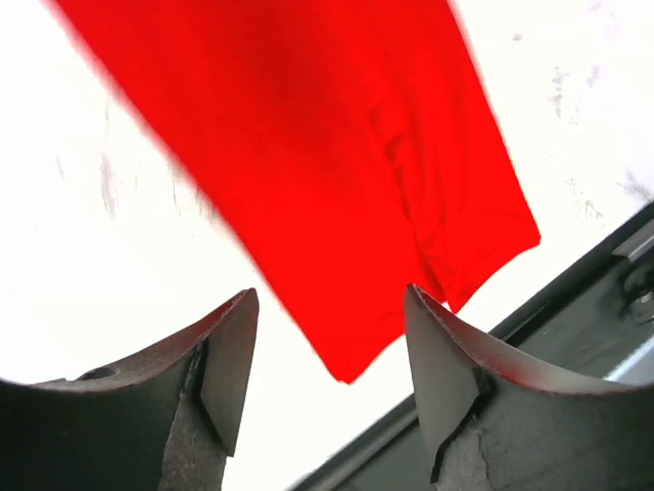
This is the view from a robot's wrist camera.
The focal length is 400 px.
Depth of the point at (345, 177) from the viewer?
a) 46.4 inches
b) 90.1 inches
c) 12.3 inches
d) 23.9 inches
c

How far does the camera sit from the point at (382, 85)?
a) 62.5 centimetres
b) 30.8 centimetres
b

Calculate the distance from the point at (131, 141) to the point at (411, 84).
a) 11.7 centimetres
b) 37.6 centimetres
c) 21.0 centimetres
c

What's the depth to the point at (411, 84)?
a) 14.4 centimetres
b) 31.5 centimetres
b

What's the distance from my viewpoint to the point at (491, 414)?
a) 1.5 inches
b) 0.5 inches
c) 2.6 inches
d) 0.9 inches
c

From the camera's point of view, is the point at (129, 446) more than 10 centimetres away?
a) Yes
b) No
b

